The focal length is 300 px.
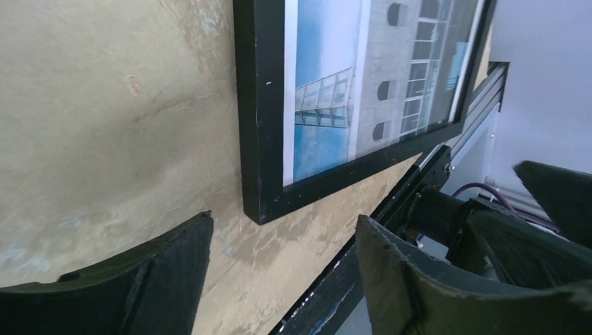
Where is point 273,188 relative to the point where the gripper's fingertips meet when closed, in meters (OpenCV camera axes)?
(-0.010, -0.012, 0.050)

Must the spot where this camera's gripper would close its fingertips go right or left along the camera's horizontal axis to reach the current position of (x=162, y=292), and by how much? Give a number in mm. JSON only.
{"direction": "left", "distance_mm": 35}

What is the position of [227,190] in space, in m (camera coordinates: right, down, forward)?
(-0.048, 0.014, 0.199)

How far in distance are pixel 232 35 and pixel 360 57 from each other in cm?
10.4

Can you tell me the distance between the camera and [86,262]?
15.3cm

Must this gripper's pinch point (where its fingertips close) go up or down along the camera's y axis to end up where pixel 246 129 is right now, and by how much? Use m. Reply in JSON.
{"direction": "up", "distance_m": 0.049}

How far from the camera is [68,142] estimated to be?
0.130m

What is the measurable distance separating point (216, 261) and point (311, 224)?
9.5 centimetres

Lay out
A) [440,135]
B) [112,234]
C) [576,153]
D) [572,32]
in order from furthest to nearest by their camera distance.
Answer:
[576,153]
[572,32]
[440,135]
[112,234]

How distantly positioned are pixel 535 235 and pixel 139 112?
0.210m

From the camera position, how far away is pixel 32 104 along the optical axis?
11.8 cm

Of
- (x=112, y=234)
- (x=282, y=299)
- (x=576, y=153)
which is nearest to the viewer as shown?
(x=112, y=234)

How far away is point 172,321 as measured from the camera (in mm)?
100

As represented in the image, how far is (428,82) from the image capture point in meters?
0.316

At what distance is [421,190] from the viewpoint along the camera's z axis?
0.397 meters

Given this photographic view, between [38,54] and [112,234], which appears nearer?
[38,54]

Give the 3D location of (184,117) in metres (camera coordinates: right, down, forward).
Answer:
(-0.063, -0.028, 0.162)

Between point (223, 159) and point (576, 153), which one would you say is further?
point (576, 153)

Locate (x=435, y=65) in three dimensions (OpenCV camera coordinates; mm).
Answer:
(143, -111, 314)

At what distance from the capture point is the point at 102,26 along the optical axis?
12.5cm

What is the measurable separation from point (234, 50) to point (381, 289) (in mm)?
142

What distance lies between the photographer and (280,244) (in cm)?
25.6

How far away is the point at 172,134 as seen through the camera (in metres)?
0.161

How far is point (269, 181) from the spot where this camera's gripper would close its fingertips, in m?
0.050

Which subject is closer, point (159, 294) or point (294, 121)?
point (159, 294)

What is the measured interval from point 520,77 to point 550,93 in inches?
2.02

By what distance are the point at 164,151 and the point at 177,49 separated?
2.08 inches
